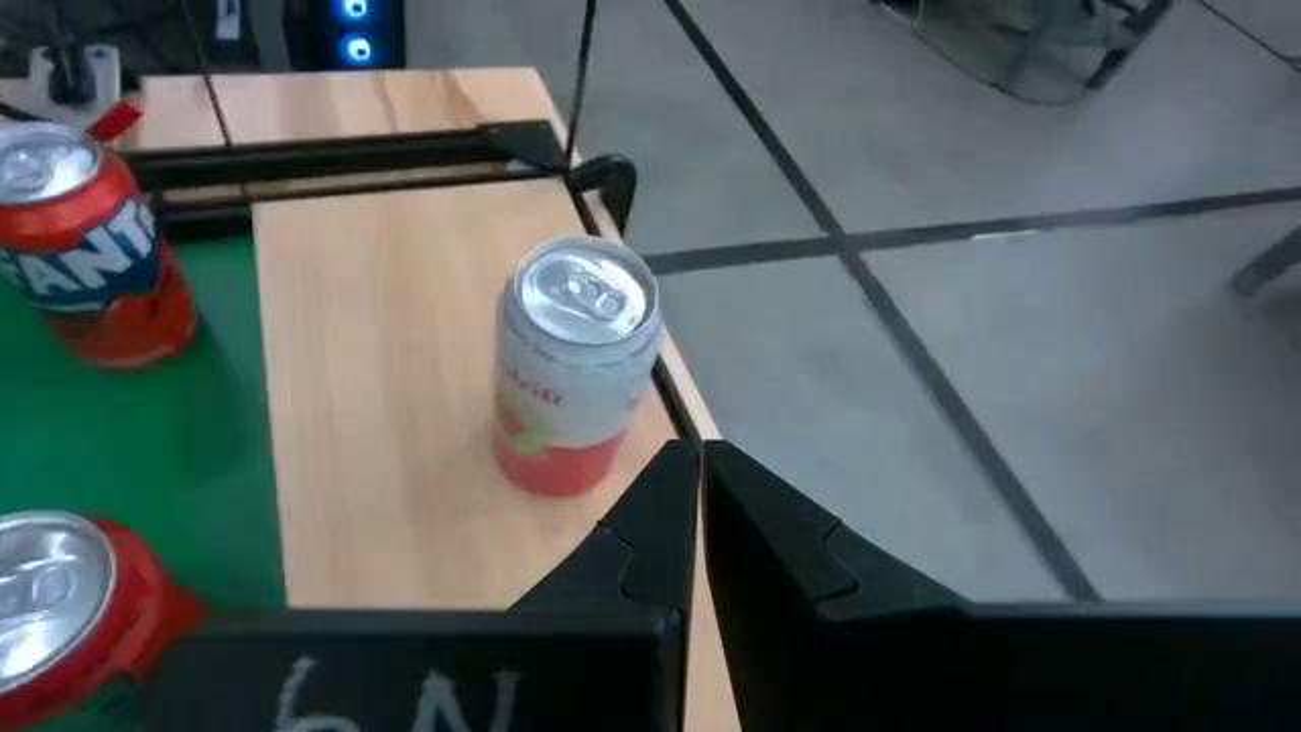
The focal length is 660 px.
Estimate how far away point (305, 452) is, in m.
0.31
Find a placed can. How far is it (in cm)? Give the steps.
Location: (576, 367)
Endpoints: (496, 364), (652, 367)
Apparent size = √((652 - 496)² + (367 - 364)²) = 156 px
Real size ≈ 6.0 cm
Distance = focal length × real size / apparent size = 660 × 6.0 / 156 = 25.4 cm
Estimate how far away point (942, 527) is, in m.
1.35
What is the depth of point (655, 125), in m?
2.00
